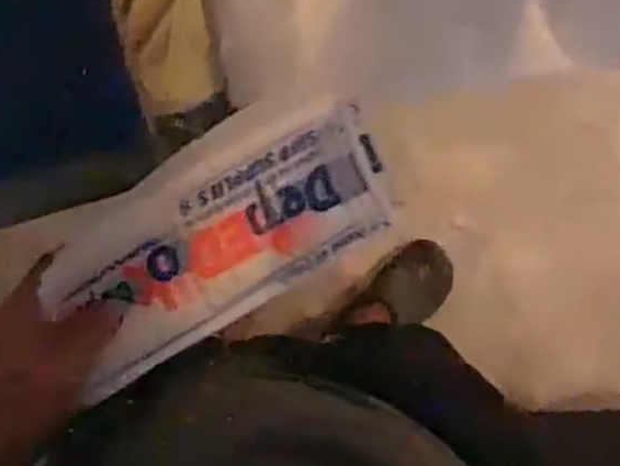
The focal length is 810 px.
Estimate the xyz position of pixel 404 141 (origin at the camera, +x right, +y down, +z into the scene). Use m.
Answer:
(0.158, -0.160, 1.386)

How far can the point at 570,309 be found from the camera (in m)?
1.41

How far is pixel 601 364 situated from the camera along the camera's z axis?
1402 millimetres

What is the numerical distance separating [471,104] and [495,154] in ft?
0.30

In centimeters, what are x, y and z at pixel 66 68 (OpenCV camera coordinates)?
(-24.0, -16.2, 76.6)

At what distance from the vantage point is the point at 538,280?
1423 mm

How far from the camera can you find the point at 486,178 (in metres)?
1.40

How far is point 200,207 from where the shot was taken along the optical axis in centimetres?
54.4

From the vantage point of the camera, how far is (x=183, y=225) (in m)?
0.54

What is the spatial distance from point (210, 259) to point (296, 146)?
10.3 centimetres

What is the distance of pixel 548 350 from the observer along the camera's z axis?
1.43m

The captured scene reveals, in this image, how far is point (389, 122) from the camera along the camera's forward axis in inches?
53.99

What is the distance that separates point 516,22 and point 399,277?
78.6 cm

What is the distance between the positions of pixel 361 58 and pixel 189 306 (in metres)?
0.23

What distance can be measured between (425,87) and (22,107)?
38.8cm

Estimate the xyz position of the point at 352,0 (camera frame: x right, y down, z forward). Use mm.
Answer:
(32, -179, 610)

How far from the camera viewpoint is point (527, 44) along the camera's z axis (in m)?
0.59
